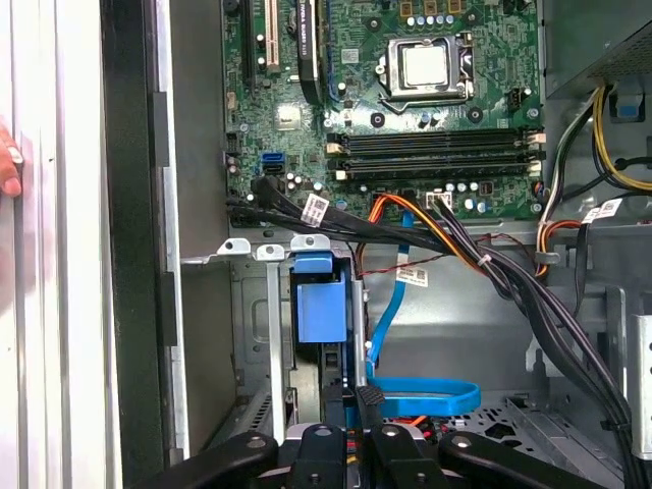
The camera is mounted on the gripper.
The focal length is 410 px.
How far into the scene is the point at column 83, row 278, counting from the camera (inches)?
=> 14
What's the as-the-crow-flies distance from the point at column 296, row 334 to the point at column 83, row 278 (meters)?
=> 0.27
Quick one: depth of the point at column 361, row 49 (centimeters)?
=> 32
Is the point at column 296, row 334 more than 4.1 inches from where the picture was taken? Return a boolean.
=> True
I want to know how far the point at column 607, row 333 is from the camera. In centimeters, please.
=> 30
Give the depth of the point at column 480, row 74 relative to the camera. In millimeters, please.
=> 315
